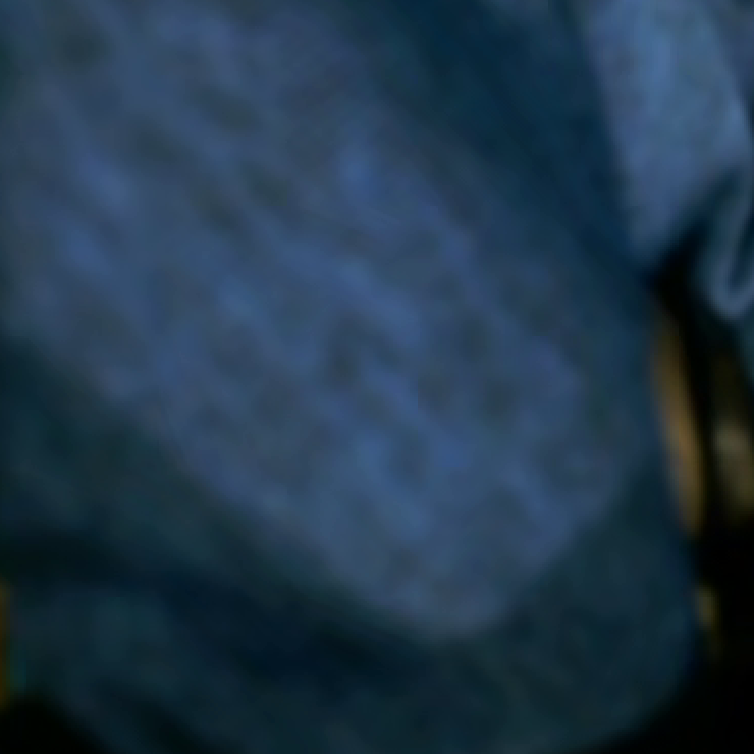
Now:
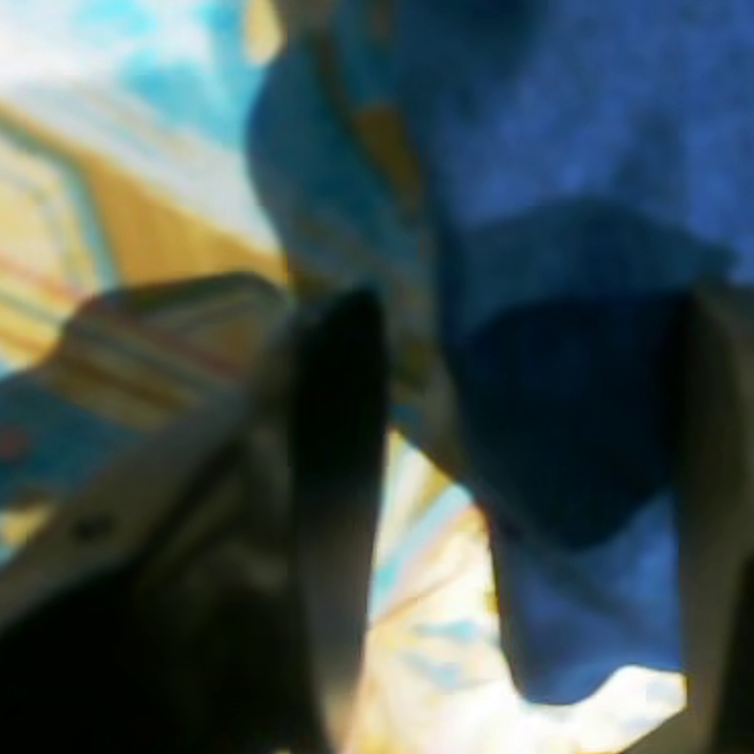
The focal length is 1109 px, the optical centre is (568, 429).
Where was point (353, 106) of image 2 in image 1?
out of view
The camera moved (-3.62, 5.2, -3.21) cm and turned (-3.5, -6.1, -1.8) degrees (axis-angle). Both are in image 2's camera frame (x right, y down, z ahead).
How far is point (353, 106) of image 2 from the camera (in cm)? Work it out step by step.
In image 1: out of view, so can't triangulate
Depth by eye ~ 13.4 cm
